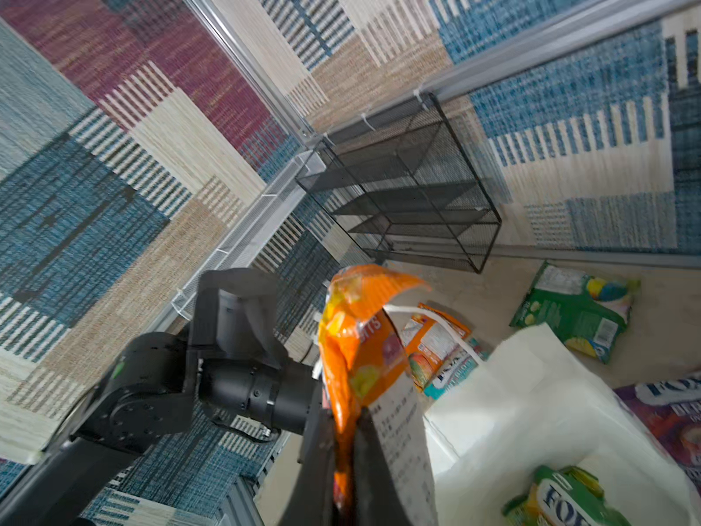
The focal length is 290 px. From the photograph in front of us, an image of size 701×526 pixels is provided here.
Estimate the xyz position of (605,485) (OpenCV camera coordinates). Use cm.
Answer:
(28.9, 23.7, 34.8)

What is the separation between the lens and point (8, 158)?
0.47 m

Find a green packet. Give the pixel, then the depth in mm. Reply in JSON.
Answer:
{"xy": [563, 501], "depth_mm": 323}

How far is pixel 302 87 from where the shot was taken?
2.135 ft

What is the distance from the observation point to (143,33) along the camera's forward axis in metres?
0.56

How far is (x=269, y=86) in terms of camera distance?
697 millimetres

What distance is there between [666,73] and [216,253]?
0.75 meters

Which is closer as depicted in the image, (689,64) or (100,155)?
(689,64)

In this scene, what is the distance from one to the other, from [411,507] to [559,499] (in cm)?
35.3

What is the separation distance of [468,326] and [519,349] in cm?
36.2

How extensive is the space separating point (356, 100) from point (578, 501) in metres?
0.65

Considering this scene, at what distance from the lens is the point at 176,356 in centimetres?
26.1

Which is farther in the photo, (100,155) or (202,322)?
(100,155)

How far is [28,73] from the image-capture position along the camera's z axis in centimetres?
47.4

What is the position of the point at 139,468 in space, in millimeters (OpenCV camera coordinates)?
(-452, 411, 624)

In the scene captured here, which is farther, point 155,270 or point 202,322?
point 155,270

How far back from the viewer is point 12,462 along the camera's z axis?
50.4cm

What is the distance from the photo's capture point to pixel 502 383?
0.883 ft
